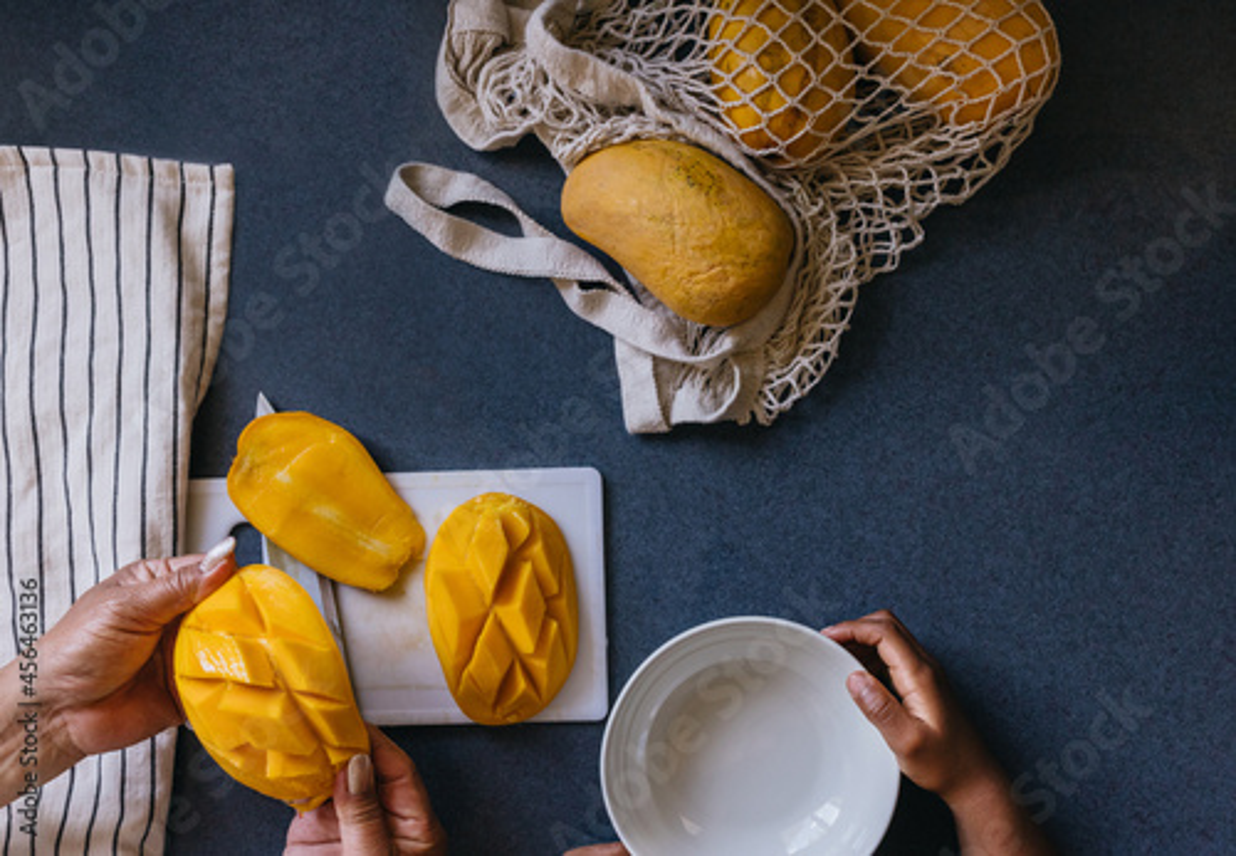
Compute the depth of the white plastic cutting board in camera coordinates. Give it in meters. Approximately 0.616 metres.
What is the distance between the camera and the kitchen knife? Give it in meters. Approximately 0.610 metres.
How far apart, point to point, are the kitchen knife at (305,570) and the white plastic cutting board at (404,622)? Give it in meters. Approximately 0.059 metres.
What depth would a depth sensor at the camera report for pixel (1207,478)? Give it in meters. Approximately 0.624 metres.
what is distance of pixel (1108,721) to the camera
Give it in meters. Approximately 0.619 metres.
